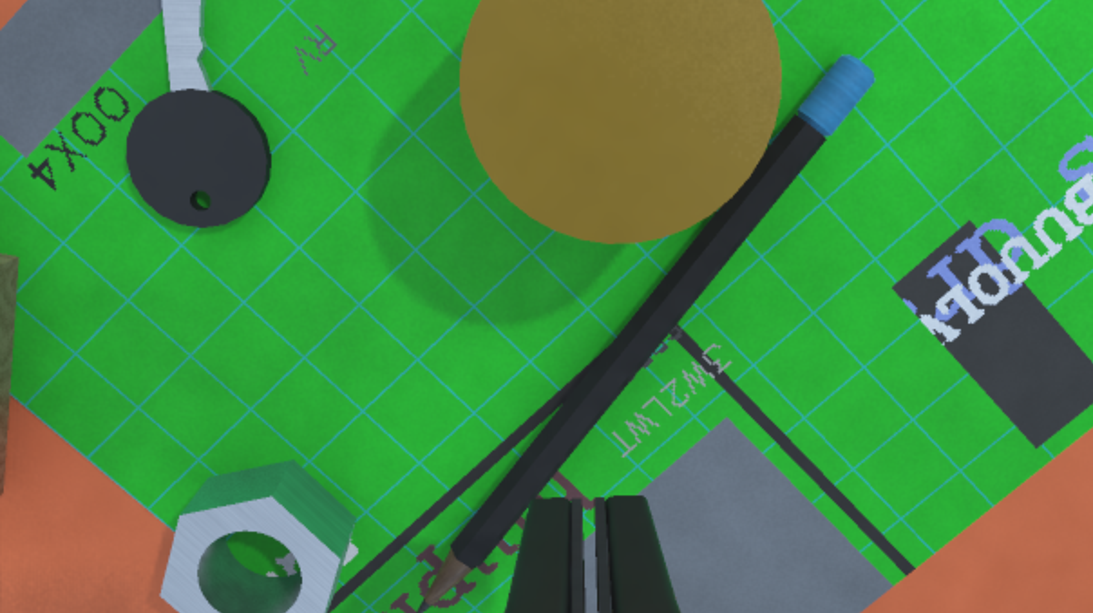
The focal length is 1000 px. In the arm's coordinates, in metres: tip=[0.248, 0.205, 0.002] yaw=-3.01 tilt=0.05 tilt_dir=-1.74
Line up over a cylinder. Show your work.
Cylinder: pixel (619, 80)
Spot straight below the gripper: (582, 427)
Offset right in the picture ≈ 0.006 m
Offset up in the picture ≈ 0.071 m
Picture right, in the arm's axes = (cos(yaw), sin(yaw)) = (cos(-3.01), sin(-3.01)) = (-0.991, -0.131)
Picture up, in the arm's axes = (-sin(yaw), cos(yaw)) = (0.131, -0.991)
Move = offset right · picture right + offset up · picture up = 0.006 · (-0.991, -0.131) + 0.071 · (0.131, -0.991) = (0.003, -0.071) m
New position = tip + move = (0.248, 0.205) + (0.003, -0.071) = (0.251, 0.134) m
Distance to move = √(0.003² + (-0.071)²) = 0.071 m
Lined up before the move (within 0.02 m)? 0.071 ≥ 0.02, so no
